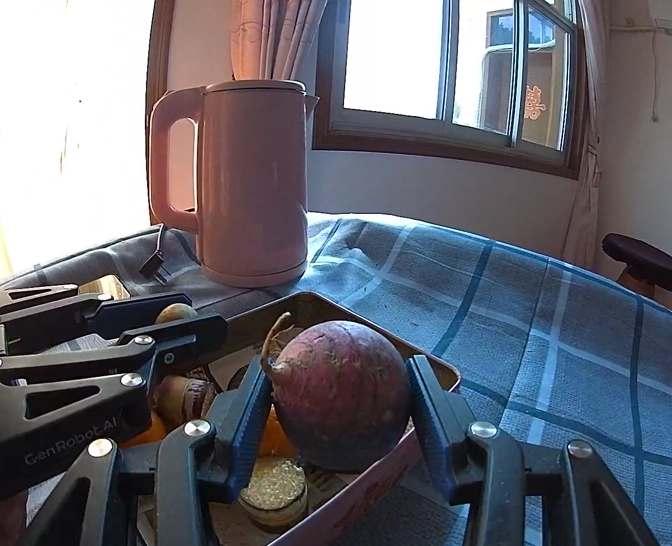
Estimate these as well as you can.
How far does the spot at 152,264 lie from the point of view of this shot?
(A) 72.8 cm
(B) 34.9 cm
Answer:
B
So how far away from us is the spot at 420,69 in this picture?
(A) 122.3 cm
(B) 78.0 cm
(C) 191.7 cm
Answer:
A
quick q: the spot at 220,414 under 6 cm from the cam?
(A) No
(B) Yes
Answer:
A
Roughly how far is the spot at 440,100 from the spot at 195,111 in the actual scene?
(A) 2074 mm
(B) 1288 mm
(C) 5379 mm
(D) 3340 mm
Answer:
B
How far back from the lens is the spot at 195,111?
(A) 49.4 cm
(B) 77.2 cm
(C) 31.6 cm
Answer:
C
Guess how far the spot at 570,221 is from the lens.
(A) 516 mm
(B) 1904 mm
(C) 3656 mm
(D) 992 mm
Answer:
B
